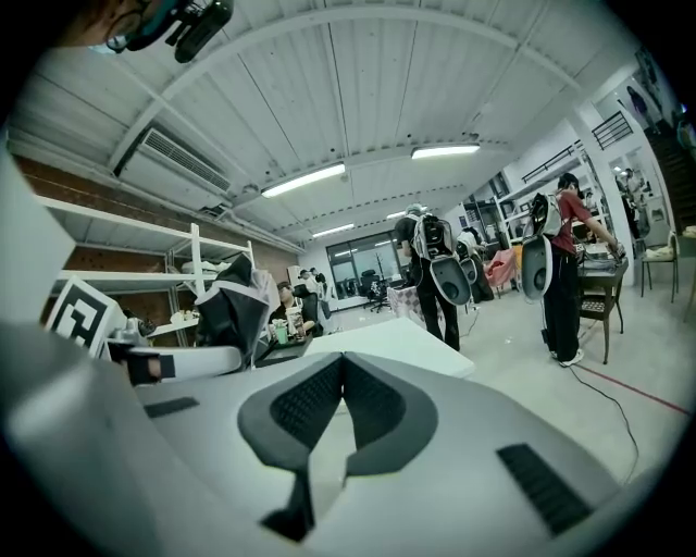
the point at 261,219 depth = 3.42 m
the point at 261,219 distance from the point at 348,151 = 2.46 m
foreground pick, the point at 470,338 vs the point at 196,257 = the point at 196,257
